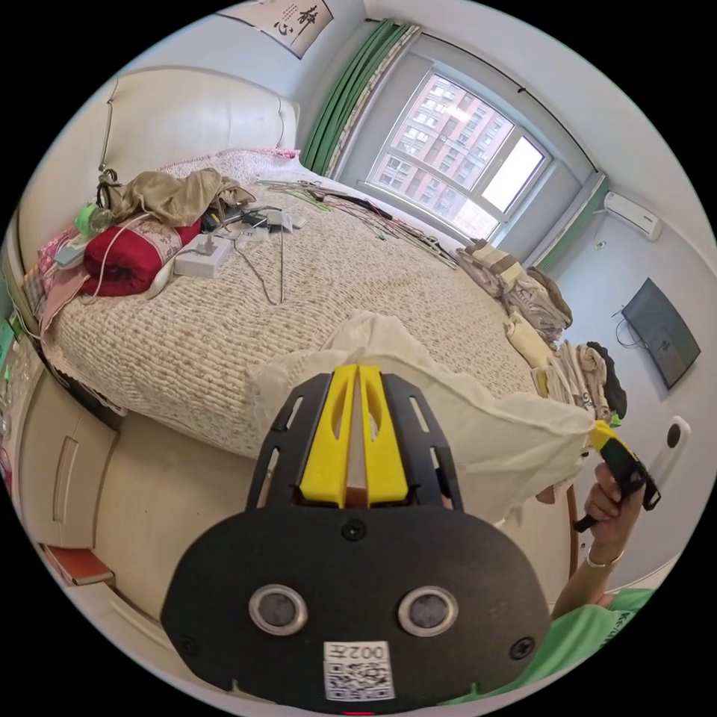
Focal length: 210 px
Prompt: Is point (x=386, y=217) more distant from the camera than 300 cm?
Response: no

Prompt: How far is point (x=375, y=302) from me, looking through this camera, in cm?
Response: In this image, the depth of point (x=375, y=302) is roughly 49.9 cm.

Prompt: Distance of point (x=309, y=282) relative to point (x=222, y=441), in cm?
Response: The estimated distance from point (x=309, y=282) to point (x=222, y=441) is 35.9 cm.

Prompt: Check: point (x=397, y=436) nearer than 10 cm to camera?
Response: yes

Prompt: how far away is point (x=196, y=236) from the camera in this shot
I need it in cm.
Response: Looking through the camera, point (x=196, y=236) is about 33.0 cm away.

Prompt: the depth at point (x=222, y=441), in cm?
Response: In this image, the depth of point (x=222, y=441) is roughly 31.5 cm.

Prompt: Tell me which of point (x=309, y=282) and point (x=321, y=480) sits nearer to the lens.
Response: Of point (x=309, y=282) and point (x=321, y=480), the lower depth value goes to point (x=321, y=480).

Prompt: From point (x=375, y=302), how far is point (x=321, y=480), in cm?
Response: Straight-line distance, point (x=375, y=302) to point (x=321, y=480): 47.6 cm.

